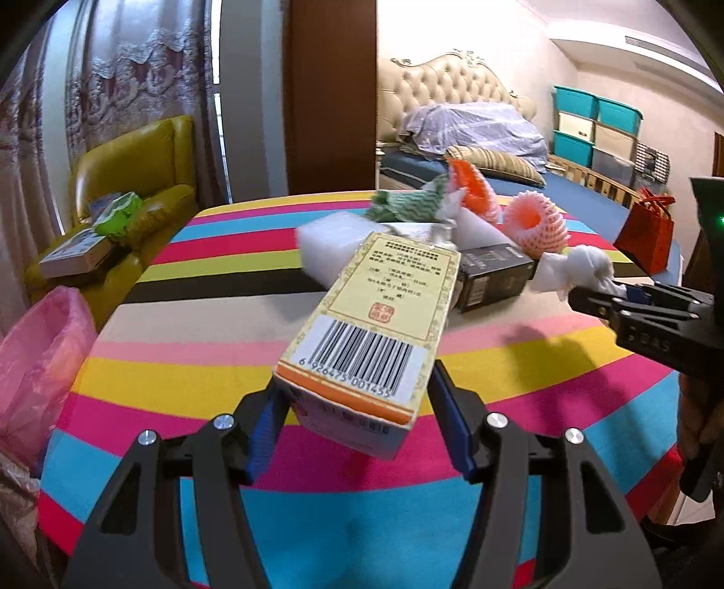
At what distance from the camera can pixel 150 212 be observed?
2.402 ft

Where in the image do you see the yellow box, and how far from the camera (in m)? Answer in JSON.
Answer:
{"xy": [376, 335], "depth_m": 0.103}

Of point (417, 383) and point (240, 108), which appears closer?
point (417, 383)

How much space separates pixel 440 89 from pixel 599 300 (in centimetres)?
229.1

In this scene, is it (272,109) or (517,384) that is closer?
(517,384)

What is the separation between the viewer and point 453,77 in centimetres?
164.9

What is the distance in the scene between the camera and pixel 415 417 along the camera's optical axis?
0.080 m

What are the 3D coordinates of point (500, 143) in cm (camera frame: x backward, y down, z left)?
(-155.2, -106.8, -96.5)

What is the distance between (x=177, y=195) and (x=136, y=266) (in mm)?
350

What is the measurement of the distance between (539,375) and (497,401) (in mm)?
46

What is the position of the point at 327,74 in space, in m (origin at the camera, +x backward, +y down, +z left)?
(-0.577, -0.607, 0.093)

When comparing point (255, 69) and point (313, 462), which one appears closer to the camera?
point (313, 462)

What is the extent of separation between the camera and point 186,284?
267 millimetres

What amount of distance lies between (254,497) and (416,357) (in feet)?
0.374

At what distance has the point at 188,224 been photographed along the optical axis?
419 mm

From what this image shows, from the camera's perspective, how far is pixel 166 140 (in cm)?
100.9

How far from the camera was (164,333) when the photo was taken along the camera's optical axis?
8.10 inches

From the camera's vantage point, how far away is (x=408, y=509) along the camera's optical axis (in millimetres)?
109

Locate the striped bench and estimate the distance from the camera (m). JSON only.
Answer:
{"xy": [190, 326], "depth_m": 0.214}
